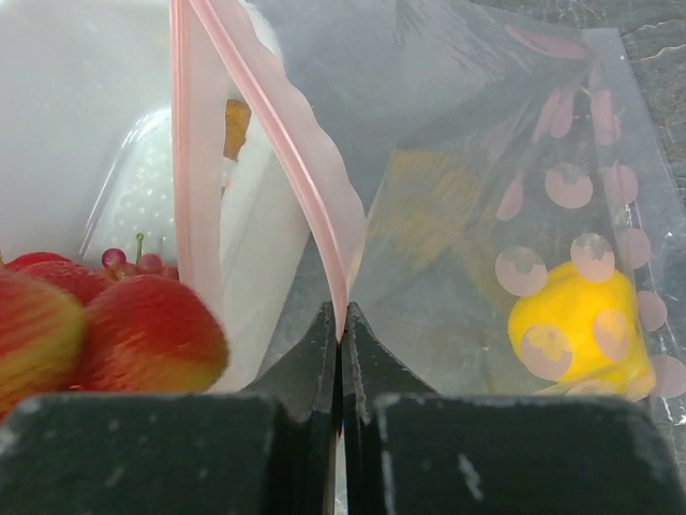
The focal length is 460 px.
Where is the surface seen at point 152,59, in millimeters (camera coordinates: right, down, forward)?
(-149, -155, 363)

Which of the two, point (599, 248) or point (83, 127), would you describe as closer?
point (599, 248)

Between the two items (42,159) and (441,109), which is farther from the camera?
(42,159)

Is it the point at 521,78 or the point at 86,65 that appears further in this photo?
the point at 86,65

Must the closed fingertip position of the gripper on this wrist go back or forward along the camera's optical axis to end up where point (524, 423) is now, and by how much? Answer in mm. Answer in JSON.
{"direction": "back", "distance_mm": 117}

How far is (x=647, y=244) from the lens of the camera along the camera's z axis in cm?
29.8

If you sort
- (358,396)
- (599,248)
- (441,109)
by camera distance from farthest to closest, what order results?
(441,109)
(599,248)
(358,396)

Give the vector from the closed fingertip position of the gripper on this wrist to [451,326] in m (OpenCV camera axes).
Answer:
(0.077, 0.031, 0.176)

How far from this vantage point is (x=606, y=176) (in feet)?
1.031

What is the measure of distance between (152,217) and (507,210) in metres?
0.306

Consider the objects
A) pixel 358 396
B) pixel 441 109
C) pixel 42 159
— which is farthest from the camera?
pixel 42 159

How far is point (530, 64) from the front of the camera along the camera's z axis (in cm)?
34.5

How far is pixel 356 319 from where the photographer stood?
4.97 inches

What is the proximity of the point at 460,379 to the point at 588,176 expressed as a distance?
166 millimetres

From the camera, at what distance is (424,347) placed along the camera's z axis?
0.328m

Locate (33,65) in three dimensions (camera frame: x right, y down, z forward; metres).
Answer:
(-0.237, -0.147, 0.354)

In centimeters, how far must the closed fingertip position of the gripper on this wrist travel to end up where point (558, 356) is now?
20.3

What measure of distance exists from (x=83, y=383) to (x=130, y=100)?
1.215ft

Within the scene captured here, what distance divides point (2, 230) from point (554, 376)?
443 millimetres

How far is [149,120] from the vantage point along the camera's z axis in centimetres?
44.0

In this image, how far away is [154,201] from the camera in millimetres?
427

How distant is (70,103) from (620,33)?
17.09 inches

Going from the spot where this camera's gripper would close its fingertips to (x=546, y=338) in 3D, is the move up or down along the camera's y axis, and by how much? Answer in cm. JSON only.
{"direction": "down", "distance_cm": 3.5}

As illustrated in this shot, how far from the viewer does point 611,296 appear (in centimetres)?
29.6

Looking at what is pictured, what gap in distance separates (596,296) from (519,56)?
18.7cm

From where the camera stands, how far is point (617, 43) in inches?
12.83

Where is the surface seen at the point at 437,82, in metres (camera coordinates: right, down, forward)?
(0.075, -0.139, 0.366)
